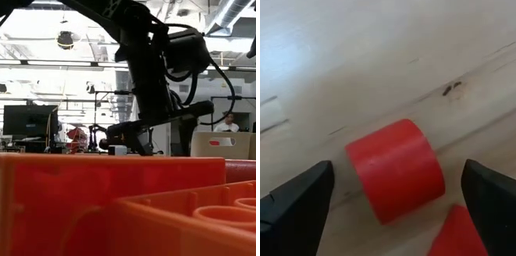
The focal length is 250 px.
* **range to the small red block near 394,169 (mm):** 90
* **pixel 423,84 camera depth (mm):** 109
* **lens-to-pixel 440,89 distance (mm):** 112
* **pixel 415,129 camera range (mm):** 97
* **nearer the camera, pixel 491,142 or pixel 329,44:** pixel 329,44
